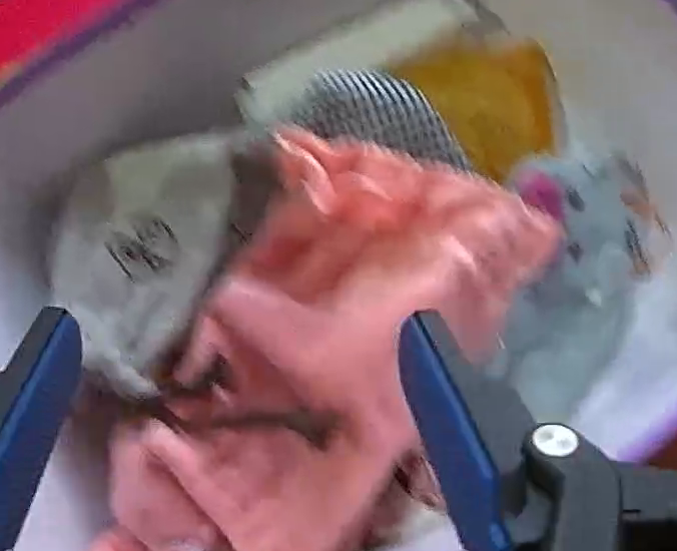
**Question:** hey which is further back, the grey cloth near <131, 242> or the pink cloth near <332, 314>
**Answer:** the grey cloth

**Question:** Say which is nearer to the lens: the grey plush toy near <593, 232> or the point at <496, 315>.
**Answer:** the point at <496, 315>

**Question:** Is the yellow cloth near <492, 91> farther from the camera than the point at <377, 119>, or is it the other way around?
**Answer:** the yellow cloth near <492, 91>

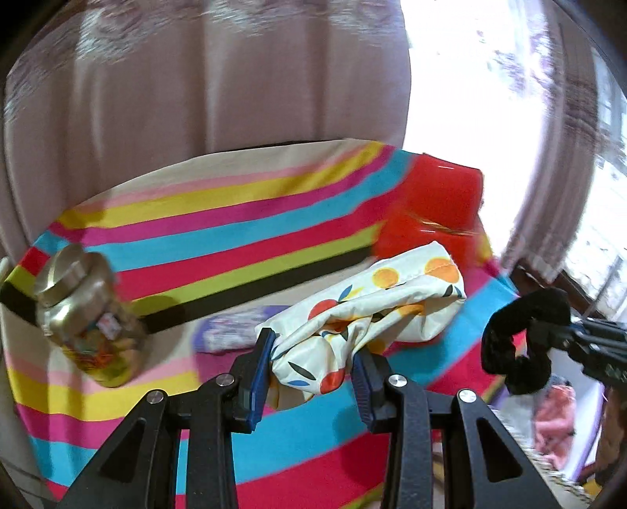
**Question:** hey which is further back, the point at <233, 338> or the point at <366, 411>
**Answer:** the point at <233, 338>

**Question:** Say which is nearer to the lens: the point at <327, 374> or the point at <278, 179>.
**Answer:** the point at <327, 374>

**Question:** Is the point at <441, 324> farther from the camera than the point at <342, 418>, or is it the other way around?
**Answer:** the point at <342, 418>

